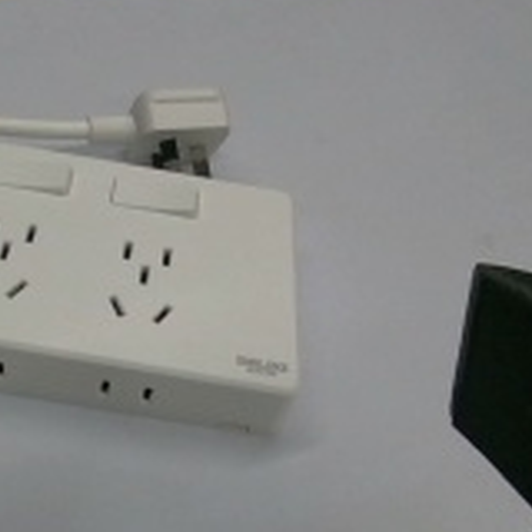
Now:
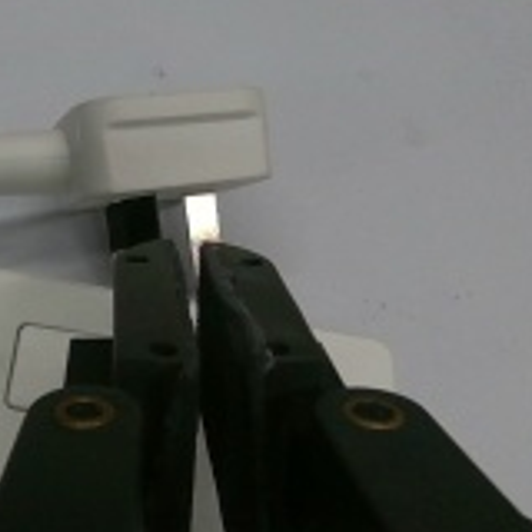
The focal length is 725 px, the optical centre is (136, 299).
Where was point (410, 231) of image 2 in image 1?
[315, 178]
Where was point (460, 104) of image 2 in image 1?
[346, 125]
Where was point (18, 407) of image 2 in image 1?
[116, 203]
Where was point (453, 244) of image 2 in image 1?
[340, 184]
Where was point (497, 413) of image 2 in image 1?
[363, 254]
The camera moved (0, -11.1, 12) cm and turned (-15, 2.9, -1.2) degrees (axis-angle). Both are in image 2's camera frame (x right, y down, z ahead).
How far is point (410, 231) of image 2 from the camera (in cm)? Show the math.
In image 1: (315, 178)
Lens distortion: small
Corrected for the turn = (315, 178) rotated by (15, -2.9, 1.2) degrees = (294, -24)
Shift in y = -24 - 231 = -255 px
Pixels from centre = -24 - 299 = -323 px
Depth = (focal length * move down - pixels from centre * move ahead) / shift = (725 * (-11.1) - (-323) * 12) / (-255) = (-8047.5 - (-3876)) / (-255) = -4171.5 / (-255) = 16.4 cm
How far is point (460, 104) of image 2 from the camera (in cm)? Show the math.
In image 1: (346, 125)
Lens distortion: small
Corrected for the turn = (346, 125) rotated by (15, -2.9, 1.2) degrees = (332, -86)
Shift in y = -86 - 104 = -190 px
Pixels from centre = -86 - 299 = -385 px
Depth = (focal length * move down - pixels from centre * move ahead) / shift = (725 * (-11.1) - (-385) * 12) / (-190) = (-8047.5 - (-4620)) / (-190) = -3427.5 / (-190) = 18.0 cm
